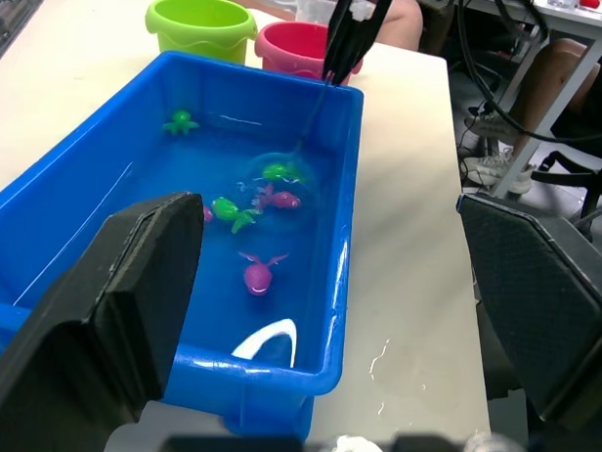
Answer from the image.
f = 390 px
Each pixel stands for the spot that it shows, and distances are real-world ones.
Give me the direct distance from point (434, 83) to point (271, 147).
34.7 centimeters
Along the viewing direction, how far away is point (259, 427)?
18.8 centimeters
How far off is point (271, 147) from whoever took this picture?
35.8 centimeters
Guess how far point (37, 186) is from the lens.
20.4 centimeters
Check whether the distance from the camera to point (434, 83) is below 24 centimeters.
no
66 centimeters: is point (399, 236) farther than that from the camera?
no
